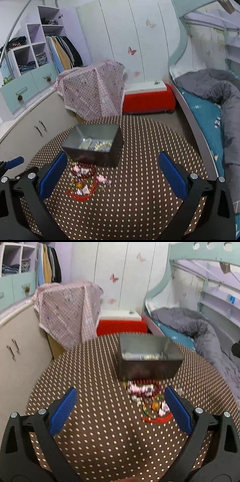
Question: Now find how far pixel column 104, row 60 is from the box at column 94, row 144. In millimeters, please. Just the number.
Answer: 1372

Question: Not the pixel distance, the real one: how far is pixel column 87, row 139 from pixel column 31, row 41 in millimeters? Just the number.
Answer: 1448

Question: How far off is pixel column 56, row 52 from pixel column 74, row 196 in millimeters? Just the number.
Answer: 1351

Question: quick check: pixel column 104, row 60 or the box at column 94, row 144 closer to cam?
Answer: box at column 94, row 144

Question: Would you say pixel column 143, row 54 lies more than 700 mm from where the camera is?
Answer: yep

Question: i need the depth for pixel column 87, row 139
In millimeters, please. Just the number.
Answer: 352

